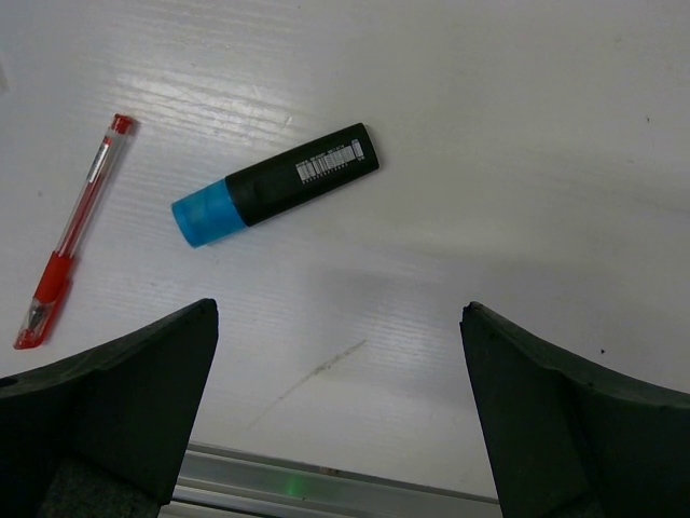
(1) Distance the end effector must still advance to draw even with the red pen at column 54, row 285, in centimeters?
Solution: Approximately 5.5 cm.
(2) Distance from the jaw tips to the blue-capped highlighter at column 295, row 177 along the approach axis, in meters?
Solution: Approximately 0.080 m.
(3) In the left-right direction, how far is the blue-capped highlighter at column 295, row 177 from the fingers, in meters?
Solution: Left by 0.023 m.
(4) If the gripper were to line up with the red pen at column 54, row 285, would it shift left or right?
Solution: Left.
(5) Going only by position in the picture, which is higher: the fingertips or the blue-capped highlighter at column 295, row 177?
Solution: The blue-capped highlighter at column 295, row 177.
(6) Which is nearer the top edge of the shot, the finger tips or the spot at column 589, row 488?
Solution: The finger tips.
